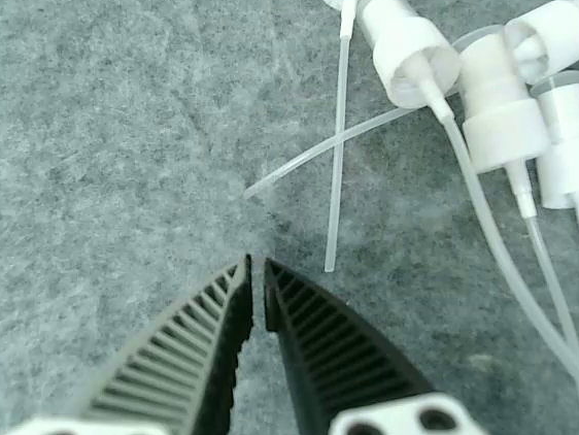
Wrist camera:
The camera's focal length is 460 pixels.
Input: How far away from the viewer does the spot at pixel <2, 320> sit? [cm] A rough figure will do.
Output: Roughly 15 cm from the viewpoint.
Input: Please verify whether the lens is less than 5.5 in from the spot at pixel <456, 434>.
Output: yes
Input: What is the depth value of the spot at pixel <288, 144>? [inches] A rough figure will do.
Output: Looks like 6 in.
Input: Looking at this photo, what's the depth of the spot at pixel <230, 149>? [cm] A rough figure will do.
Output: Depth: 15 cm.
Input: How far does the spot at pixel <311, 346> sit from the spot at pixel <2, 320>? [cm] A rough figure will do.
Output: Approximately 11 cm.
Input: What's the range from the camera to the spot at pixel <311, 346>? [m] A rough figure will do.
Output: About 0.10 m from the camera.
